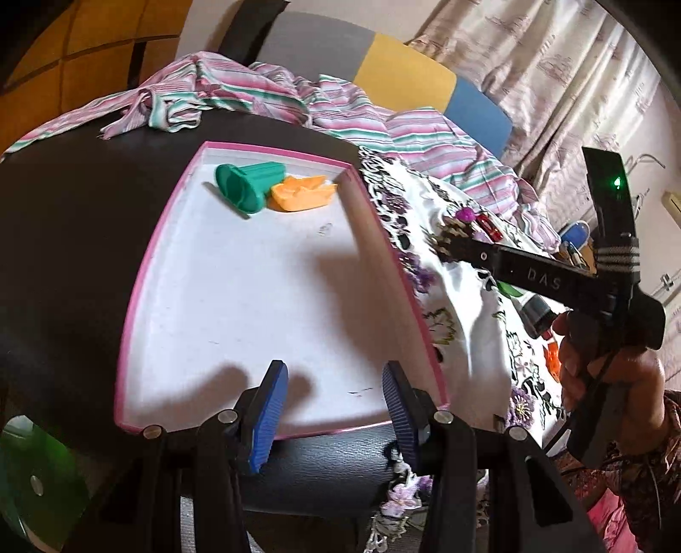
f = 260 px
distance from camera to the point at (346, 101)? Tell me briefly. The point at (346, 101) lies at roughly 63.5 centimeters from the camera.
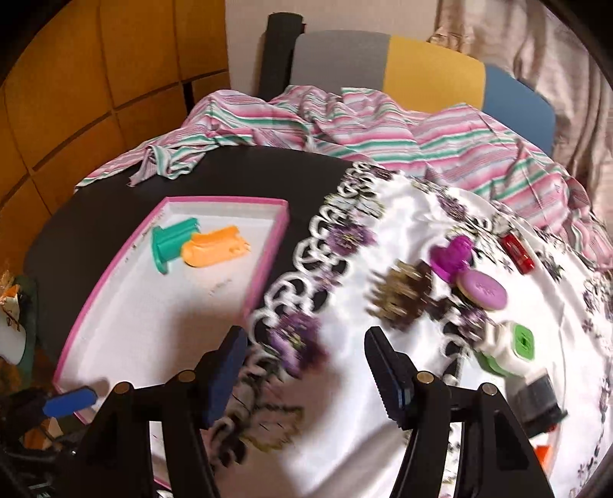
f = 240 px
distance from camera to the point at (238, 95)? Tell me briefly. The point at (238, 95) lies at roughly 51.0 centimeters from the camera.
